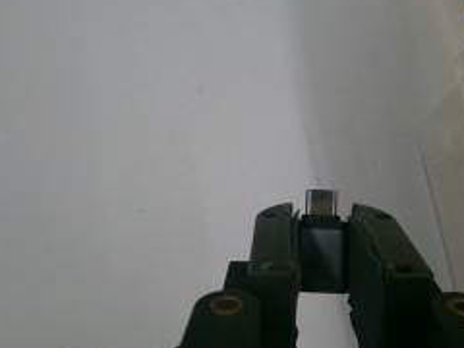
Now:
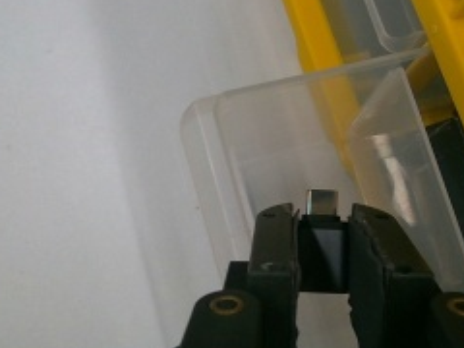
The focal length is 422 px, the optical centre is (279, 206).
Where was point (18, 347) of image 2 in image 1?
[200, 279]
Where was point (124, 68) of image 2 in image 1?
[308, 25]
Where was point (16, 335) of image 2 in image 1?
[198, 268]
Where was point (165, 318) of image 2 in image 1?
hidden
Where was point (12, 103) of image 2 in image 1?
[203, 48]
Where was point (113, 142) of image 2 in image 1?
[295, 93]
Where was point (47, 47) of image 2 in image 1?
out of view
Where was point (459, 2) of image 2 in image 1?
out of view
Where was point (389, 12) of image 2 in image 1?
out of view
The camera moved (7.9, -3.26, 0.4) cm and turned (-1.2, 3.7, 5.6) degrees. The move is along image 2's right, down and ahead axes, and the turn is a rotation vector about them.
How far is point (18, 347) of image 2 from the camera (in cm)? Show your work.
Match in image 1: (200, 279)
Lens distortion: small
Corrected for the turn = (200, 279) rotated by (1.2, -3.7, -5.6) degrees = (179, 280)
Disparity in x = 179 - 18 = 161 px
Pixels from centre = 179 - 279 = -100 px
Depth = (focal length * move right - pixels from centre * move ahead) / disparity = (422 * 7.9 - (-100) * 0.4) / 161 = (3333.8 - (-40)) / 161 = 3373.8 / 161 = 21.0 cm
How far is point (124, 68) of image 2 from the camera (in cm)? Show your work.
Match in image 1: (308, 25)
Lens distortion: small
Corrected for the turn = (308, 25) rotated by (1.2, -3.7, -5.6) degrees = (263, 14)
Disparity in x = 263 - 124 = 139 px
Pixels from centre = 263 - 279 = -16 px
Depth = (focal length * move right - pixels from centre * move ahead) / disparity = (422 * 7.9 - (-16) * 0.4) / 139 = (3333.8 - (-6.4)) / 139 = 3340.2 / 139 = 24.0 cm
